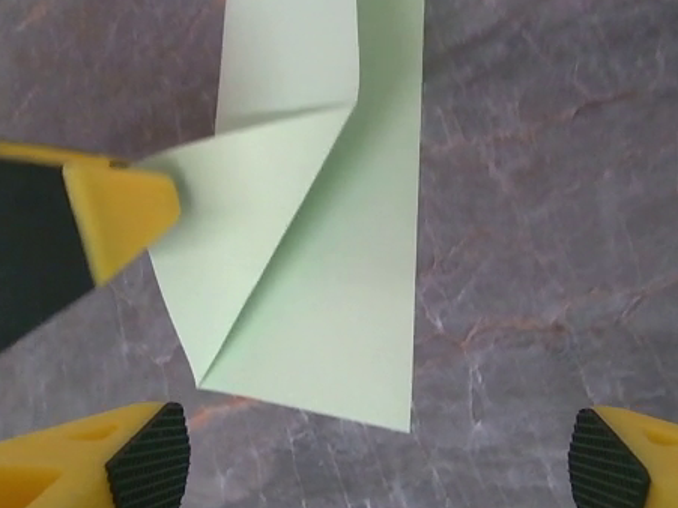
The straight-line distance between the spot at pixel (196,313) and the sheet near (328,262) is 0.060 metres.
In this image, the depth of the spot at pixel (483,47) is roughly 0.173 metres.
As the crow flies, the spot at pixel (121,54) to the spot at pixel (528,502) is 0.263 metres.
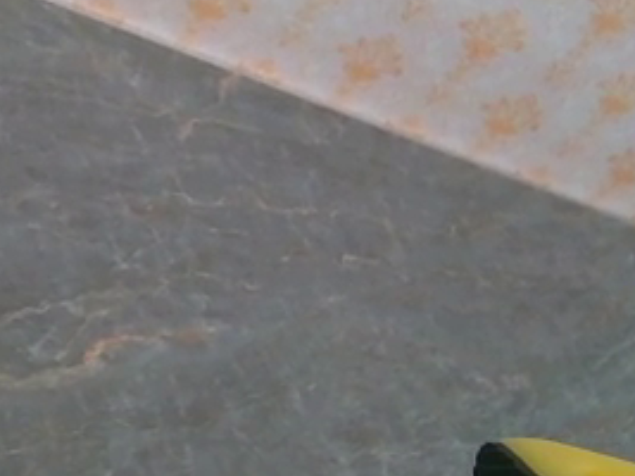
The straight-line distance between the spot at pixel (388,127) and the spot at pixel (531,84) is 0.123 metres.
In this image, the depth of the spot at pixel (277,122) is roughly 0.700 metres.
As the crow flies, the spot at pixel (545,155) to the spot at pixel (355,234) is 0.272 metres.
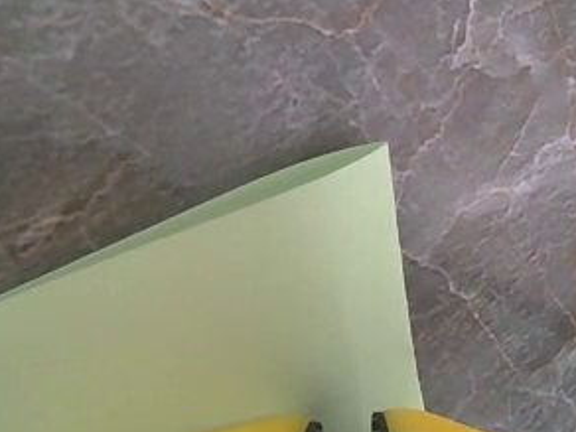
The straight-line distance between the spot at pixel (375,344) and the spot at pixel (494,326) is 0.021 metres.
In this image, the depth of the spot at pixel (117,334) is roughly 0.076 metres.
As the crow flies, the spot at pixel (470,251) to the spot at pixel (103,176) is 0.049 metres.
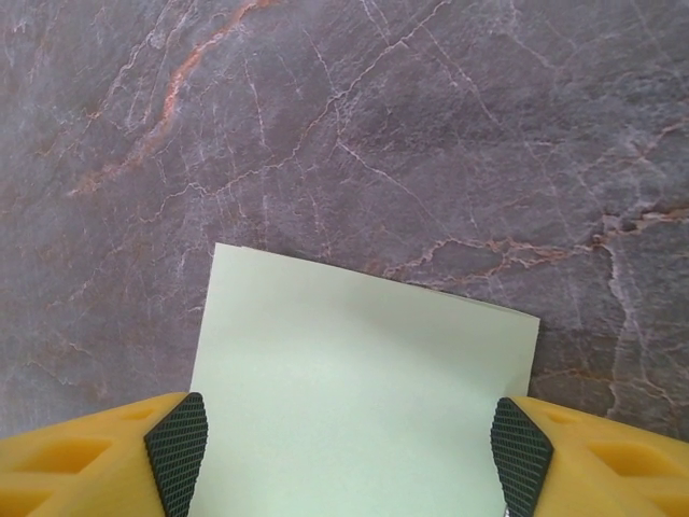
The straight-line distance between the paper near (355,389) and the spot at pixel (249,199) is 0.070 metres.
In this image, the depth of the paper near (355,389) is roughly 0.116 metres.
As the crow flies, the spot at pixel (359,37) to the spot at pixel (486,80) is 0.039 metres.
